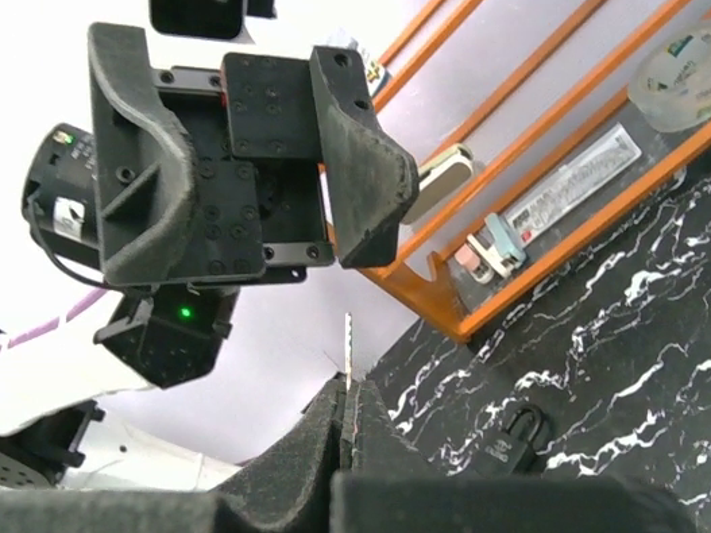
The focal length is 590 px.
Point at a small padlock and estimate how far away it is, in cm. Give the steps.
Location: (506, 455)
Edge pixels: (489, 433), (535, 458)
Span in the image = √((535 − 489)² + (458 − 433)²) = 52 px
Actual span ≈ 5.3 cm
Depth = focal length × actual span ÷ span in the image = 590 × 5.3 ÷ 52 = 60.1 cm
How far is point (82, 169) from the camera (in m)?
0.29
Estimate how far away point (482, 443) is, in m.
0.63
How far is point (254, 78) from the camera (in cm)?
25.0
